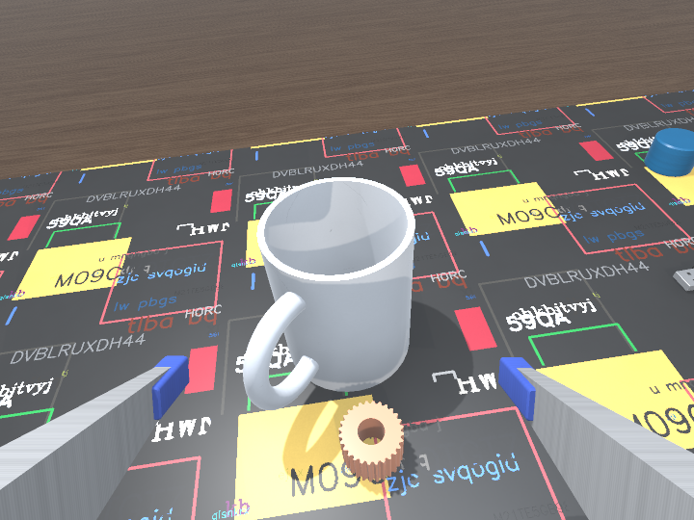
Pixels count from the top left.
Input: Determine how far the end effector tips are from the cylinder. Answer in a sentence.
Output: The gap from the gripper tips to the cylinder is around 314 mm.
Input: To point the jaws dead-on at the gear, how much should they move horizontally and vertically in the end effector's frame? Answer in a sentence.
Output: Aiming the tool tip at the gear without moving forward requires 11 mm right and 49 mm down.
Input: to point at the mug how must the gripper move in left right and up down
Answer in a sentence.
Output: To center the mug on the tool axis, the gripper moves 2 mm left and 10 mm up.
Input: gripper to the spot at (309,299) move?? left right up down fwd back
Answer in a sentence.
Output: The arm brings its fingertips to the spot at (309,299) by translating the gripper 14 mm left, 15 mm up and 35 mm forward.
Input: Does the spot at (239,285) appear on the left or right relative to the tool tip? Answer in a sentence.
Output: Relative to my fingers, the spot at (239,285) is on my left.
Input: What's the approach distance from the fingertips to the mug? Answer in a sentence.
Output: Moving straight along its axis, the tool tip reaches the level of the mug after 36 mm.
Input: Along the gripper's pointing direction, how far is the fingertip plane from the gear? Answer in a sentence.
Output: The axial distance from the jaws to the gear is 49 mm.
